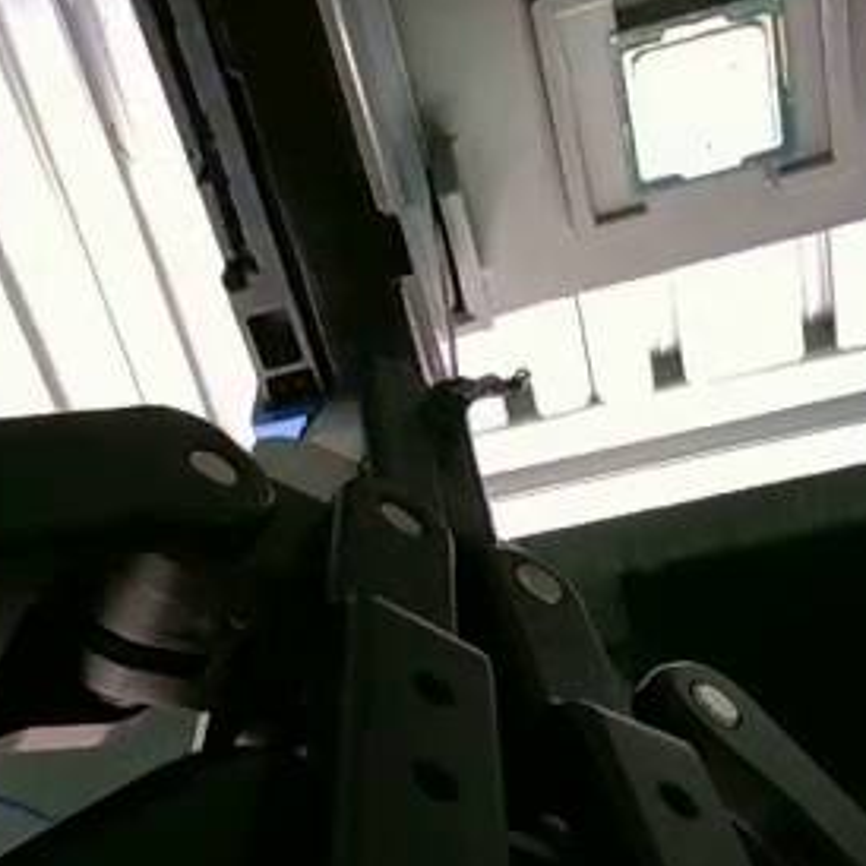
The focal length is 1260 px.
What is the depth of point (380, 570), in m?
0.109
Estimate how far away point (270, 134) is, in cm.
14.9
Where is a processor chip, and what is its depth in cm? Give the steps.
Location: (703, 83)
Edges: (694, 16), (716, 172)
Size in the image = √((716 − 694)² + (172 − 16)²) = 158 px
True size ≈ 3.4 cm
Depth = focal length × true size / size in the image = 1260 × 3.4 / 158 = 27.1 cm
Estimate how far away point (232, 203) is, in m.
0.155
